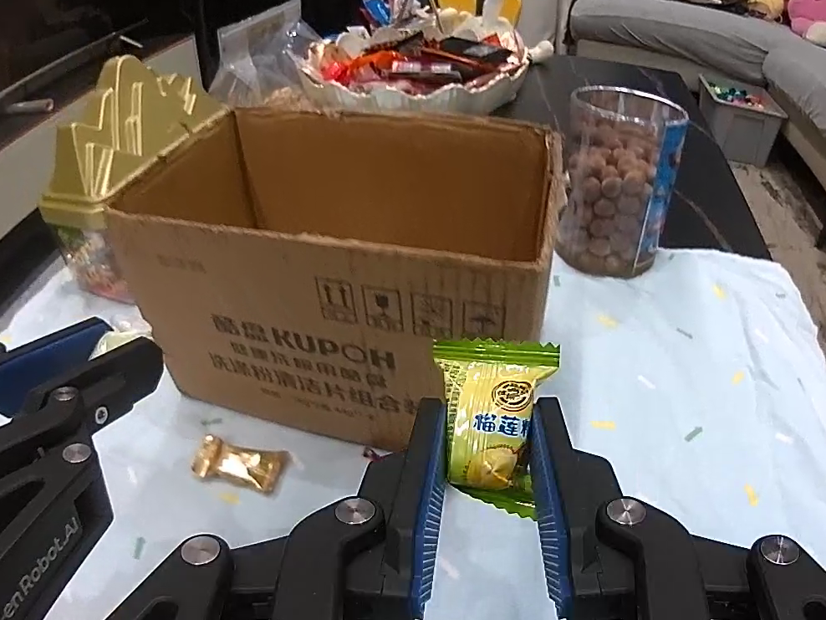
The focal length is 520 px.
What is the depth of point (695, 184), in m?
0.593
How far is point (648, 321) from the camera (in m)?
0.390
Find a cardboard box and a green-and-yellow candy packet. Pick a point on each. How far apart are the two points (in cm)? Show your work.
Cardboard box: pixel (296, 258), depth ~ 20.5 cm
Green-and-yellow candy packet: pixel (491, 379), depth ~ 11.8 cm
Offset in the image plane ~ 8.6 cm
Depth offset = 20.5 - 11.8 = 8.7 cm
Distance = sqrt(offset in the image plane**2 + depth offset**2) = sqrt(8.6**2 + 8.7**2) = 12.2 cm
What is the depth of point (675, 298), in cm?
41.2
